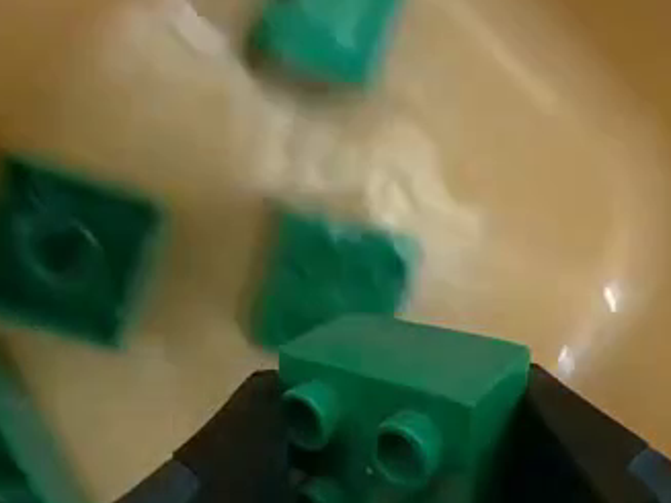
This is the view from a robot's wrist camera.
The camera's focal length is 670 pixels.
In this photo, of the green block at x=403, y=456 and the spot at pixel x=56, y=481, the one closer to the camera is the green block at x=403, y=456.
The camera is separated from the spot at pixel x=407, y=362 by four inches.
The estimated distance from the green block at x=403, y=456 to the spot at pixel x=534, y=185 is four inches.
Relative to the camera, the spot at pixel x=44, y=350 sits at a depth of six inches.
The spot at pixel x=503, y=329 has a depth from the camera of seven inches.
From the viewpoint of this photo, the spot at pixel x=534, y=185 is seven inches away.
